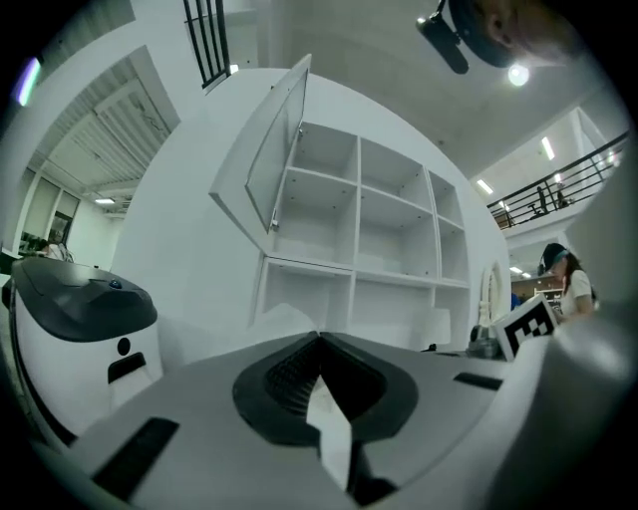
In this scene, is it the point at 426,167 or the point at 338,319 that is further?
the point at 426,167

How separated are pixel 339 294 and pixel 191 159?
114.7 centimetres

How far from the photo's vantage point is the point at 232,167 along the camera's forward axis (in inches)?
5.55

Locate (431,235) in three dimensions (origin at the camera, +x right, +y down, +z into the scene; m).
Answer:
(0.515, -0.092, 0.592)

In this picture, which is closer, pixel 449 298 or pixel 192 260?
pixel 192 260

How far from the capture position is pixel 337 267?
1.475 feet

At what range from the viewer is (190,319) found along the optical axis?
552 mm

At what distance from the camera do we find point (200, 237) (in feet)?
2.086

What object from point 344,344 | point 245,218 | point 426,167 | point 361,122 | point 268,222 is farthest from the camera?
point 361,122

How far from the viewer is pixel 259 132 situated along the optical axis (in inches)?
7.24

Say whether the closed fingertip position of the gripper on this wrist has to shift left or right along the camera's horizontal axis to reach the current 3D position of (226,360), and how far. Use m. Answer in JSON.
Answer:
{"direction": "left", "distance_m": 0.053}

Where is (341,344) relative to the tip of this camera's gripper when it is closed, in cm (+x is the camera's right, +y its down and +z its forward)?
(0.8, 0.7, -1.6)

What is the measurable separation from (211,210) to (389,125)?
5.376ft

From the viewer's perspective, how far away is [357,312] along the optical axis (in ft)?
2.267

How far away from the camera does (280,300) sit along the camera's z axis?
61.8 centimetres

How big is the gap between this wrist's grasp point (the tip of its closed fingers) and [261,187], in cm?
26.3

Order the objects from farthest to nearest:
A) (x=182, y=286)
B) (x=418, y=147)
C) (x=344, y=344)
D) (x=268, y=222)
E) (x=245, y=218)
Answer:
1. (x=418, y=147)
2. (x=182, y=286)
3. (x=268, y=222)
4. (x=245, y=218)
5. (x=344, y=344)

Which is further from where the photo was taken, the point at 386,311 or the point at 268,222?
the point at 386,311

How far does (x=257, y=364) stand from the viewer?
0.060m

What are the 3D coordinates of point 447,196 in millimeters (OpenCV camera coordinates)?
(821, -377, 752)

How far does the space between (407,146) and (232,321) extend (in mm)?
1783

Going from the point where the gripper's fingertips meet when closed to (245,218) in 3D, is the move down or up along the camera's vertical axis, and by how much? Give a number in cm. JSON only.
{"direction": "up", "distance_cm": 10.9}

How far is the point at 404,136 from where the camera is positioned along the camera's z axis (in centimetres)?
108.6

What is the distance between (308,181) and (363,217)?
0.356 metres

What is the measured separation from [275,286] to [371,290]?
463 millimetres

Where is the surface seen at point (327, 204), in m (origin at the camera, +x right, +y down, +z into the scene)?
(0.044, -0.240, 0.686)

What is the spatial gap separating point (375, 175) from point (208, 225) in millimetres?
967
